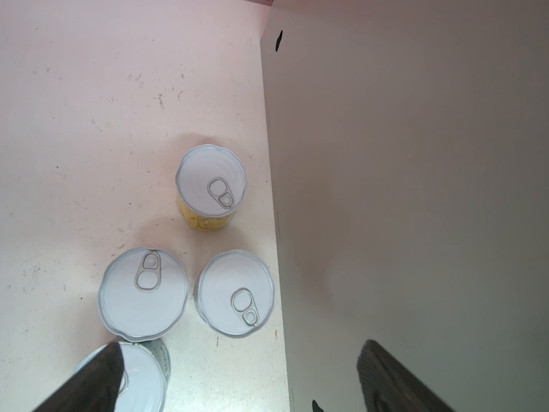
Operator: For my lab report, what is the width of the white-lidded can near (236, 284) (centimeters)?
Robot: 7.3 cm.
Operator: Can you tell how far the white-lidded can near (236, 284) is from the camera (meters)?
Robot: 0.234 m.
